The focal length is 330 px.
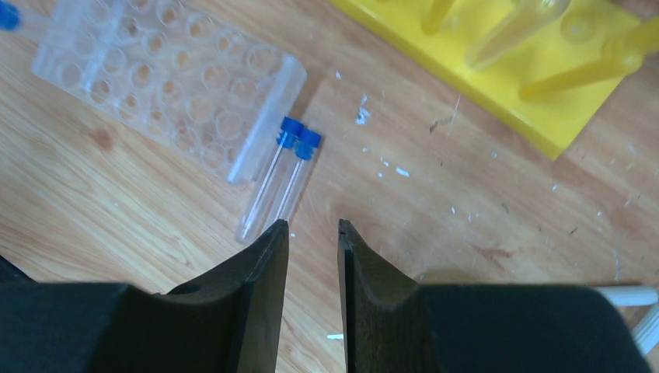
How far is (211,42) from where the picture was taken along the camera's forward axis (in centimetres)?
20.7

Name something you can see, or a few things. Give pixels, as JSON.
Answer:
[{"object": "clear plastic rack", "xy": [163, 85]}]

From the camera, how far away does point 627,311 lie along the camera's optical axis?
193mm

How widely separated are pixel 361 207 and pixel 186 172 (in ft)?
0.380

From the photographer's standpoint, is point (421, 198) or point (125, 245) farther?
point (125, 245)

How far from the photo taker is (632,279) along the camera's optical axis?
0.193m

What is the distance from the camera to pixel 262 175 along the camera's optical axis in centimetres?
21.1

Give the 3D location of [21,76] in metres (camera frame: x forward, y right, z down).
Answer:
(0.225, -0.207, -0.073)

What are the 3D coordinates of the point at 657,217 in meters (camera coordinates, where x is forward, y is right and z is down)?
(0.189, 0.189, 0.019)

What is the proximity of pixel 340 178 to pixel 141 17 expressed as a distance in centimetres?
16.2

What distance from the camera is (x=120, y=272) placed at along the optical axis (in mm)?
228

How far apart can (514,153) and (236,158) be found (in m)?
0.168

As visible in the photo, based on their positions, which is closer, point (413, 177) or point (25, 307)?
point (25, 307)

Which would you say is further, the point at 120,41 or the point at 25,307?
the point at 120,41

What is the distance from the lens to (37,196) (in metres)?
0.231

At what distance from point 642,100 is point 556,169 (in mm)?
58

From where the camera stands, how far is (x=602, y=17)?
0.172 metres

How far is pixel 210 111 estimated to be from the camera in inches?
8.31
